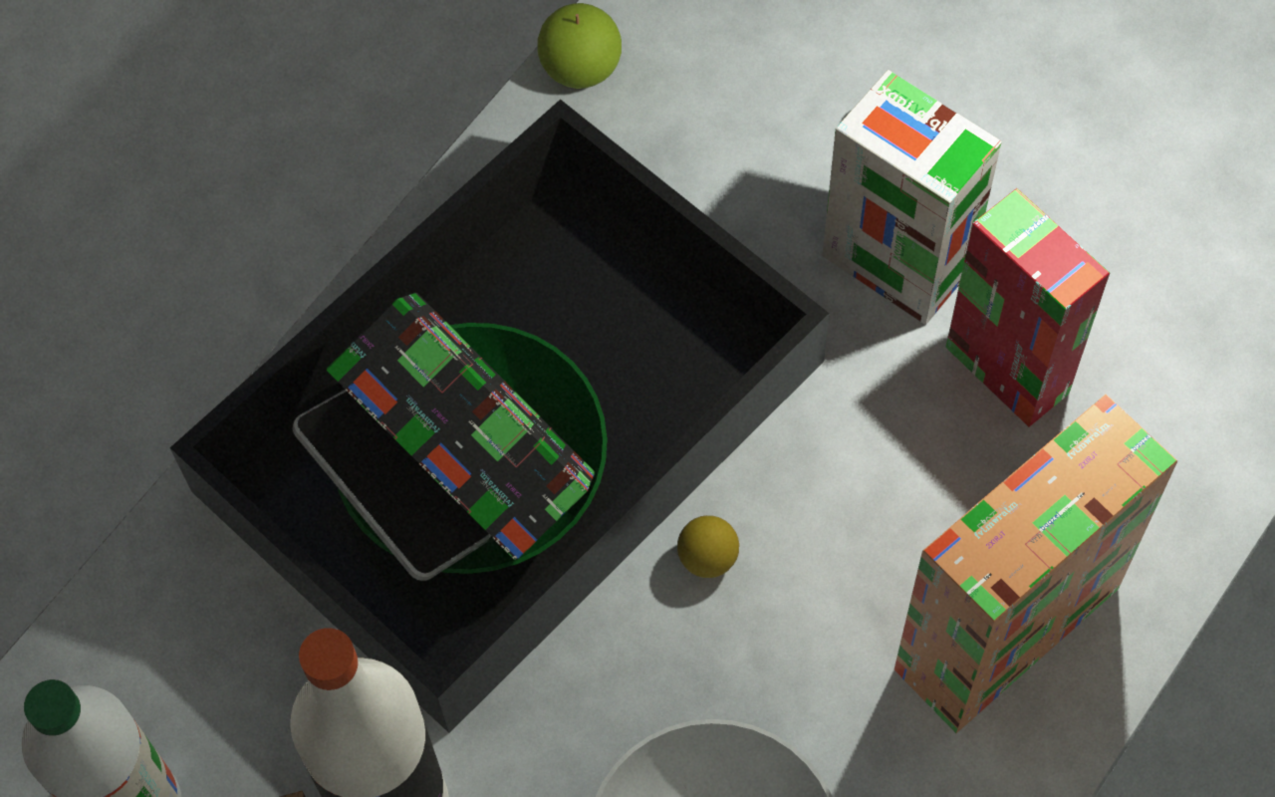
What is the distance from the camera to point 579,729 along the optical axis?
60.53 inches

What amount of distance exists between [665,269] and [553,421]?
153mm

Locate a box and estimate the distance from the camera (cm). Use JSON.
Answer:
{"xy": [906, 194], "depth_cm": 153.6}

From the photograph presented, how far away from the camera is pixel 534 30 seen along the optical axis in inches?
113.00

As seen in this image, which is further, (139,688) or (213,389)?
(213,389)

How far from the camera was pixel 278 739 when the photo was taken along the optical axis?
153.9 centimetres

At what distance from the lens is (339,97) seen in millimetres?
2833

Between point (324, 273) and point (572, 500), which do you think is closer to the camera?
point (572, 500)

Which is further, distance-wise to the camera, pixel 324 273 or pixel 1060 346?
pixel 324 273

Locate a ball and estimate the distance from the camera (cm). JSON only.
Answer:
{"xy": [708, 546], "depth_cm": 154.8}

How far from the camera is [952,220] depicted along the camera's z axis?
1542 mm

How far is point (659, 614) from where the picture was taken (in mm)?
1572

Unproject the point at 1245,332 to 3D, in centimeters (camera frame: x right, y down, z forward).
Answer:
(44.0, -4.8, 165.6)

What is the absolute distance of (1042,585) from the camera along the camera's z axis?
1359 millimetres

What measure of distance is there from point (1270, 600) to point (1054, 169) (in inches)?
38.27

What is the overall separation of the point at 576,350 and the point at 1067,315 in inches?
14.53

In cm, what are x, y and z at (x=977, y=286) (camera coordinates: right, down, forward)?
(23.0, -7.6, 154.8)

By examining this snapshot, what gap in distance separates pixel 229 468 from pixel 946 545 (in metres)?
0.54

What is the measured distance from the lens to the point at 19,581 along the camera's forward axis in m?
2.56
